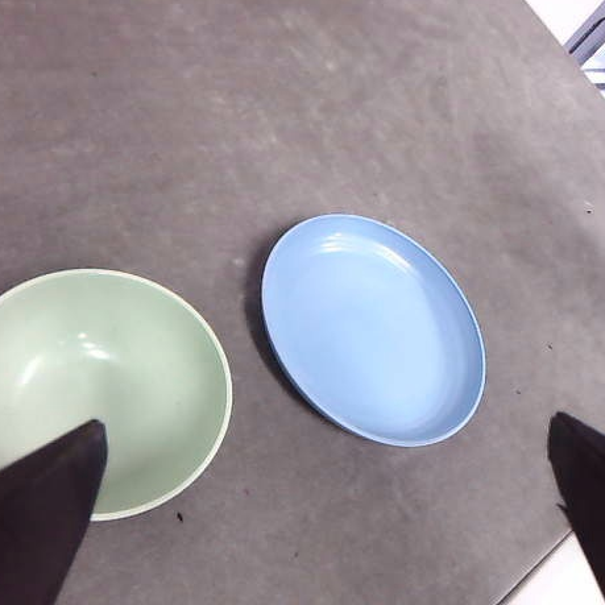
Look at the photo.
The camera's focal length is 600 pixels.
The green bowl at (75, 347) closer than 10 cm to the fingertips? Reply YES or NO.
NO
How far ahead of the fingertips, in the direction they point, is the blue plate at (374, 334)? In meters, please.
Close to 0.330 m.
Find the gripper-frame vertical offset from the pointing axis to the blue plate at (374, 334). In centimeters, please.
Move the gripper 13.0 cm down.
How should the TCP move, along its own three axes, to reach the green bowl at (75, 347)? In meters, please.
You'd move 0.150 m left, 0.084 m down and 0.213 m forward.
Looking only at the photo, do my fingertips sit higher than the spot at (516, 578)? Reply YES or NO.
YES.
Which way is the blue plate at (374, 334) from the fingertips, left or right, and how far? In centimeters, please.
Best guess: 3.5 cm right.
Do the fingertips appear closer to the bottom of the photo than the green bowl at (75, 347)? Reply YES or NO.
YES.
